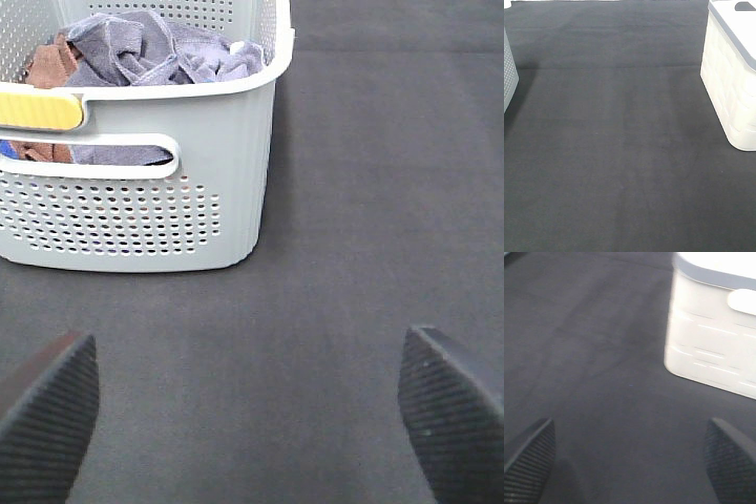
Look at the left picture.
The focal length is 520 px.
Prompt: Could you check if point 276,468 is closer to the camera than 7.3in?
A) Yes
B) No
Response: B) No

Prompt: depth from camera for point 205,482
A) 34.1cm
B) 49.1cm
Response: A) 34.1cm

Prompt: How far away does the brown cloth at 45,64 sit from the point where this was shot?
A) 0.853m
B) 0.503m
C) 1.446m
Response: B) 0.503m

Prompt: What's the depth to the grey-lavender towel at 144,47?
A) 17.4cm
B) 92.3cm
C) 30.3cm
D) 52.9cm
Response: D) 52.9cm

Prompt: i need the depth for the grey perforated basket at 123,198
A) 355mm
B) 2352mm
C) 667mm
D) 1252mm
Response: A) 355mm

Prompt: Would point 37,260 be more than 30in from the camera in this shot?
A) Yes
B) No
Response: B) No

